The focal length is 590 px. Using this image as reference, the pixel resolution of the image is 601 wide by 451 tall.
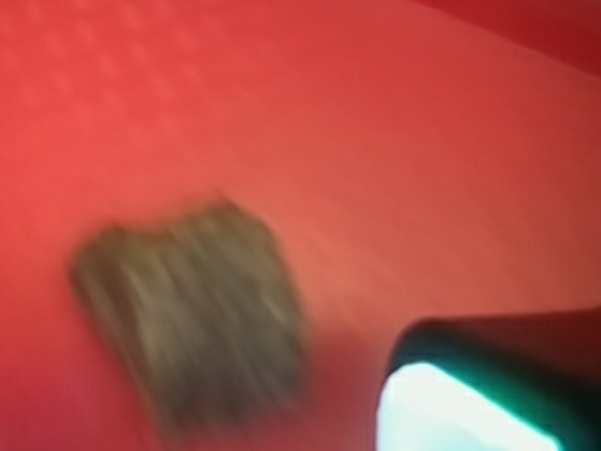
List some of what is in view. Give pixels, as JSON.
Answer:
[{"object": "rock", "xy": [195, 318]}]

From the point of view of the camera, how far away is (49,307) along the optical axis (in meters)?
0.10

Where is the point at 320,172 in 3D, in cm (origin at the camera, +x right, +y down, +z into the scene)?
(0.4, -1.0, 11.8)

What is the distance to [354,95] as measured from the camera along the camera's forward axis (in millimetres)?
121

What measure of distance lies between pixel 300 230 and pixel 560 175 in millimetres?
55

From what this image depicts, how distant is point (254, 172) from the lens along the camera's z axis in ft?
0.38

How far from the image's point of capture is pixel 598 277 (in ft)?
0.42

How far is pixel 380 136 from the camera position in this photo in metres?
0.12

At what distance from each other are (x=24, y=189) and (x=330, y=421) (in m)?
0.07

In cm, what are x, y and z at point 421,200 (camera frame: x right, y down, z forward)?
(2.3, -0.5, 12.2)

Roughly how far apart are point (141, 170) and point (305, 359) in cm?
4.7

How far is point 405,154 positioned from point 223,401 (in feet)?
0.19

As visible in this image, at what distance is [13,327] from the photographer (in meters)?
0.10

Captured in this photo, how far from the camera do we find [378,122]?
122mm

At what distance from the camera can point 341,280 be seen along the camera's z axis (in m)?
0.12
